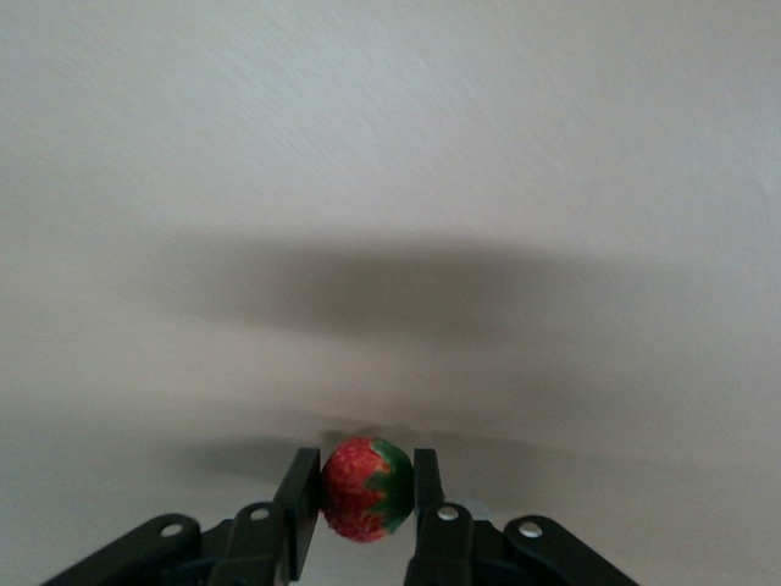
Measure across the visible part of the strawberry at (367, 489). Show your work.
Actual span ≈ 3.1 cm
Edges: (367, 438), (367, 541)
Span in pixels = 541 - 438 = 103 px
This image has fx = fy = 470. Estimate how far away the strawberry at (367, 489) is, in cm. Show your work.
Distance = focal length × actual span / span in pixels = 470 × 3.1 / 103 = 14.1 cm
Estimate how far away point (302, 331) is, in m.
0.163
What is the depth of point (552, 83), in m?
0.146
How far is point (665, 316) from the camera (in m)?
0.165
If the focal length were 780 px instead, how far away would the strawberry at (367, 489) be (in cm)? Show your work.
Distance = focal length × actual span / span in pixels = 780 × 3.1 / 103 = 23.5 cm
